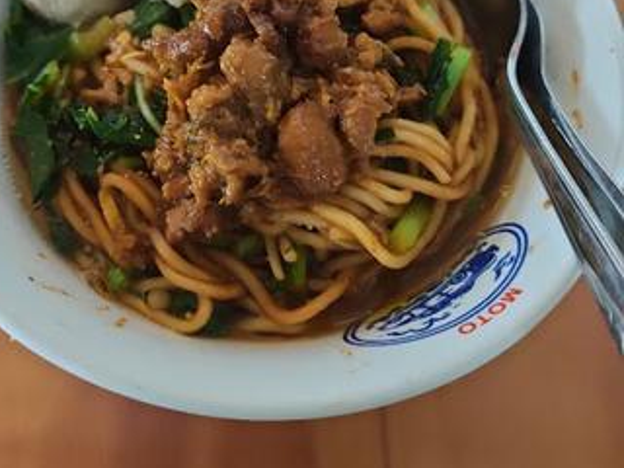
<question>Determine the length of the chopped scallion @ (410, 225).</question>
<answer>About 1.8 cm</answer>
<question>how far is the brown meat topping @ (270, 94) from the bowl logo @ (453, 295) in real life</question>
<answer>About 7.4 cm</answer>
<question>How wide should I open the fingers to get around the chopped scallion @ (410, 225)?</question>
<answer>About 0.8 cm</answer>
<question>what is distance of the bowl logo @ (453, 295) to the camera</question>
<answer>About 38.0 cm</answer>
<question>What does the bowl logo @ (453, 295) measure lengthwise?</question>
<answer>About 5.4 cm</answer>
<question>How far away does the chopped scallion @ (410, 225) sit from the point where this was shot?</question>
<answer>About 41.2 cm</answer>
